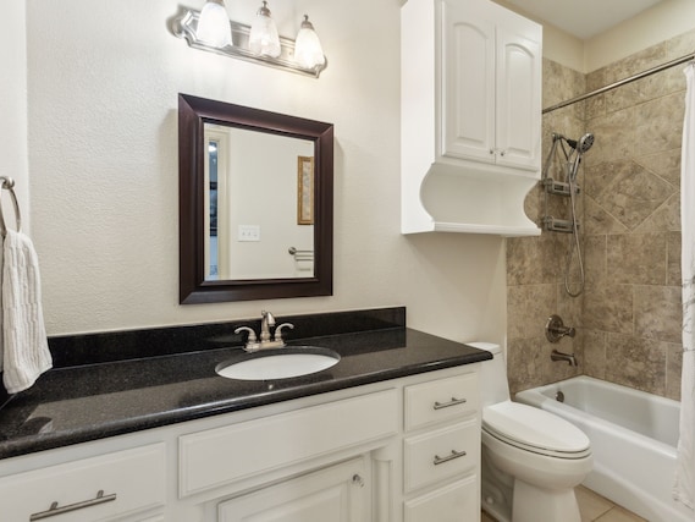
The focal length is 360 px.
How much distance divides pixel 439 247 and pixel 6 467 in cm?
167

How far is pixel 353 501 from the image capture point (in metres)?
1.09

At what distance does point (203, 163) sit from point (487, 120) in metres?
1.24

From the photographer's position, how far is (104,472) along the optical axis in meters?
0.76

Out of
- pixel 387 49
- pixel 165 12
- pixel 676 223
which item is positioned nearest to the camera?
pixel 165 12

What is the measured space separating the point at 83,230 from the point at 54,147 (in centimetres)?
27

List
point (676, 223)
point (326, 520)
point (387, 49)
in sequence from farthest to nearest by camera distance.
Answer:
point (676, 223)
point (387, 49)
point (326, 520)

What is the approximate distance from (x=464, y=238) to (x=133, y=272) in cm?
153

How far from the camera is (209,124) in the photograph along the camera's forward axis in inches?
52.4

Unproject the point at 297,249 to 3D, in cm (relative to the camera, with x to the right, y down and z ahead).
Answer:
(-21, -5, 150)

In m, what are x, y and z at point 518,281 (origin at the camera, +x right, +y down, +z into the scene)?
(1.04, 0.13, 2.13)

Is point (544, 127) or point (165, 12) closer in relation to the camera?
point (165, 12)

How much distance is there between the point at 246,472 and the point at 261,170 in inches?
41.0

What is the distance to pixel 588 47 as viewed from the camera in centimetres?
246

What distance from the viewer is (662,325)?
205cm

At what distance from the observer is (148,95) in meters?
1.25

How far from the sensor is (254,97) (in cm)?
141

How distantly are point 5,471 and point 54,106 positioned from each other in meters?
1.02

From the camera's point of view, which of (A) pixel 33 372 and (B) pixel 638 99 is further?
(B) pixel 638 99

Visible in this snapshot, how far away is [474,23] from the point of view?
5.14ft

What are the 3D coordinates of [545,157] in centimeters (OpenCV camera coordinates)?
(130, -68, 229)

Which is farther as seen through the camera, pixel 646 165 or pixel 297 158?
pixel 646 165

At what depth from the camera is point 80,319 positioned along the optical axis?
3.87ft
